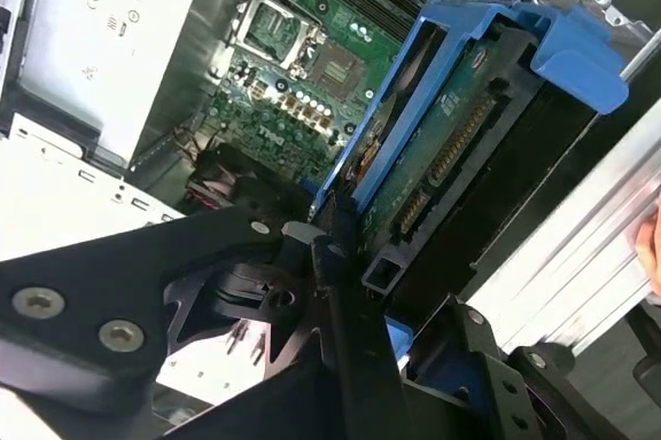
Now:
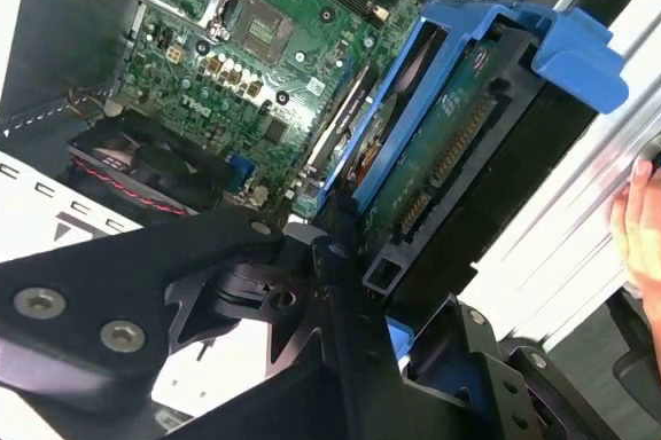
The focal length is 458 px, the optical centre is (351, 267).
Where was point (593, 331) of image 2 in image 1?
hidden
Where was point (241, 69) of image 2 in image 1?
[316, 104]
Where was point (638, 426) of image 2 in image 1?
[644, 426]
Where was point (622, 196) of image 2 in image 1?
[651, 217]
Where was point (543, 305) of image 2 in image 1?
[574, 313]
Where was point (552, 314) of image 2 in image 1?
[582, 321]
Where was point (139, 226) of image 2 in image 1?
hidden
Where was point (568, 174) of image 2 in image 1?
[602, 196]
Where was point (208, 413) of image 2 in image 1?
on the gripper
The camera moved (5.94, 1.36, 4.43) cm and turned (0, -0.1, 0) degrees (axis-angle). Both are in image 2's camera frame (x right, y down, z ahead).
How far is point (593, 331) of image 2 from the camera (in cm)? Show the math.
Same point in image 1: hidden, so can't triangulate
Depth by eye ≈ 160.5 cm
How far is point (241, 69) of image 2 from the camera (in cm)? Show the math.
Same point in image 1: (316, 104)
Lens distortion: small
With the camera's turn undone = (316, 104) rotated by (0, 0.1, 0) degrees = (317, 104)
Shift in x = 317 - 241 = 76 px
Pixels from centre = 317 - 351 = -34 px
Depth = (focal length · move right - pixels from centre · move ahead) / shift = (458 · 5.94 - (-34) · 4.43) / 76 = (2720.52 - (-150.62)) / 76 = 2871.14 / 76 = 37.8 cm
